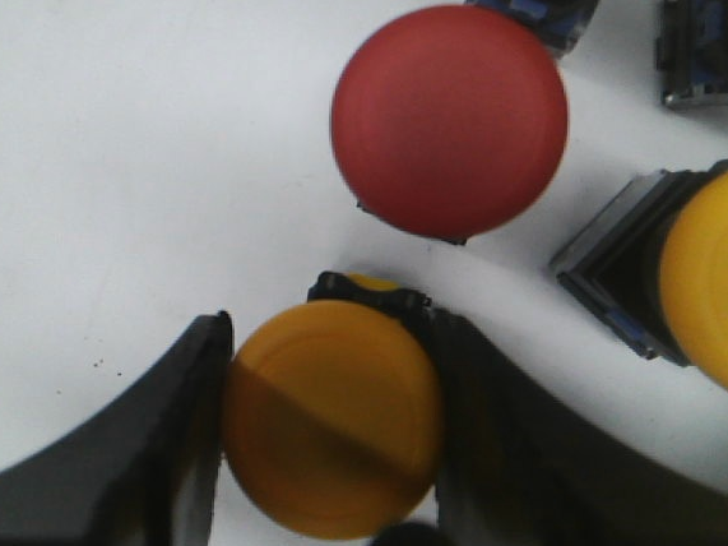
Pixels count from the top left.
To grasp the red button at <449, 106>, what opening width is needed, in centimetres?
3.7

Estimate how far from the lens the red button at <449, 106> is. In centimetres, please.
10.1

